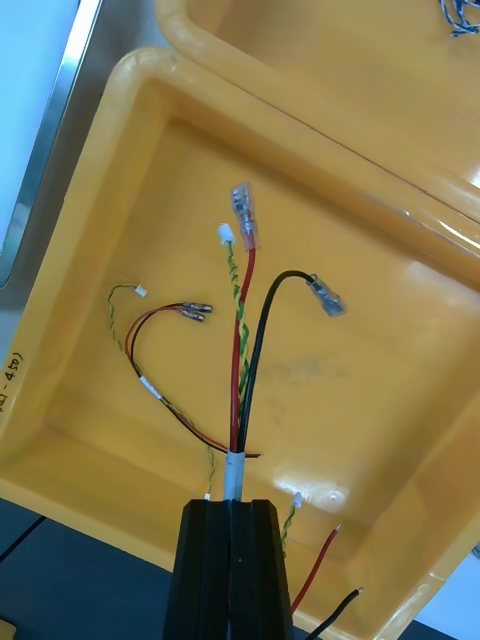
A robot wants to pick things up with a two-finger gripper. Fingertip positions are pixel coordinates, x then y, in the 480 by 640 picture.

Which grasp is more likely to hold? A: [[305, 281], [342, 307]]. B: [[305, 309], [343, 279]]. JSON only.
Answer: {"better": "B", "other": "finger_hits_object"}

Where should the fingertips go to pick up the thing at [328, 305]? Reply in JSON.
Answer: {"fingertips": [[311, 313], [331, 272]]}

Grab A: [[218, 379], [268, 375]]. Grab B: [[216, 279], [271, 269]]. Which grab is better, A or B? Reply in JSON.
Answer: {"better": "B", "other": "misses"}

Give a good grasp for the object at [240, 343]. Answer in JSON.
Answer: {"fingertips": [[217, 265], [269, 267]]}

